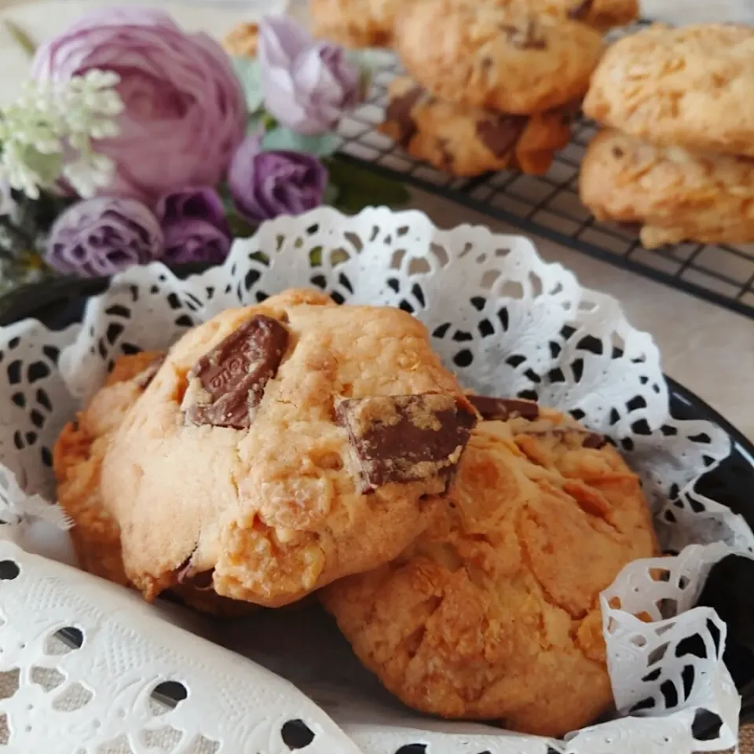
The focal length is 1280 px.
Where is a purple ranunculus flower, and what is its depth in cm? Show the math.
Pixel: (155, 97)
Opposite edges: (85, 16), (223, 177)
Size in pixels = sqrt((223 - 85)^2 + (177 - 16)^2) = 212 px
Physical size ≈ 6.3 cm
Distance = focal length * physical size / size in pixels = 1280 * 6.3 / 212 = 38.0 cm
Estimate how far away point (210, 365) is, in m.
0.28
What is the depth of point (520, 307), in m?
0.33
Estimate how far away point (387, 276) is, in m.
0.34
